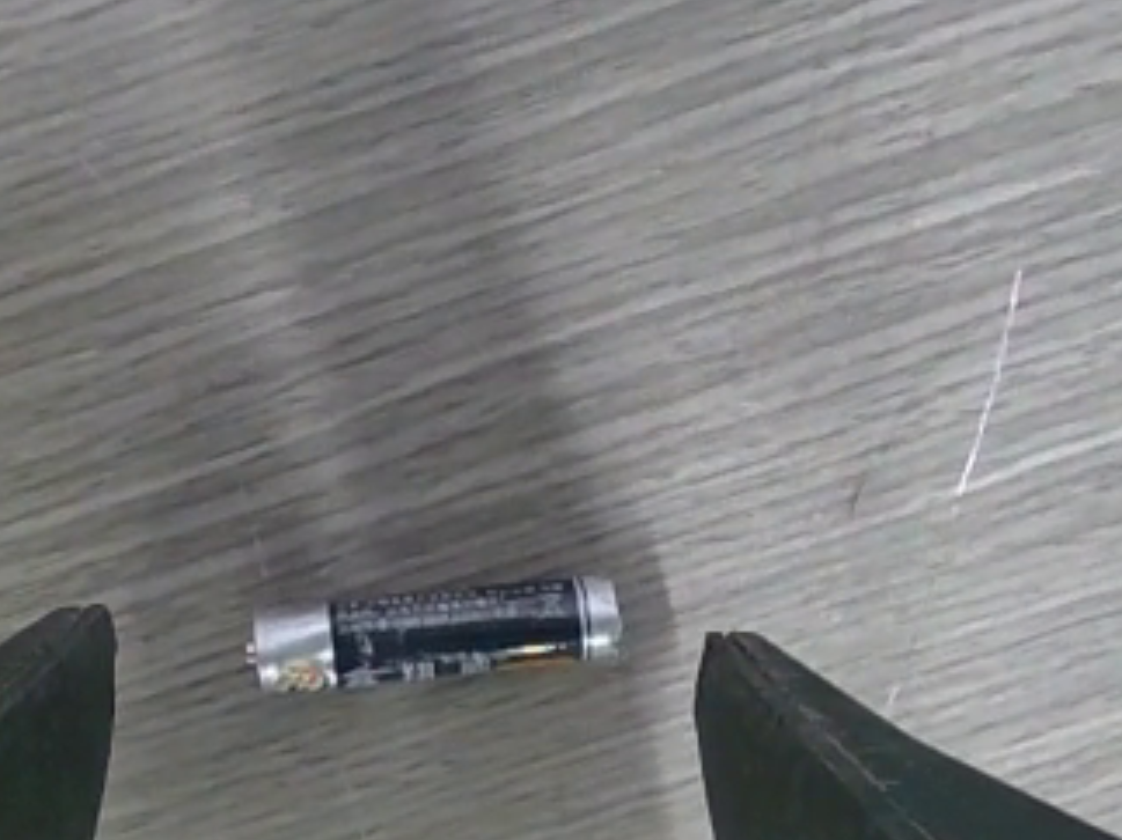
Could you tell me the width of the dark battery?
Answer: 0.4 inches
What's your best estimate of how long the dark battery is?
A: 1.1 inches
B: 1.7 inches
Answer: B
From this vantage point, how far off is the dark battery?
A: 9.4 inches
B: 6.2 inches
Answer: B
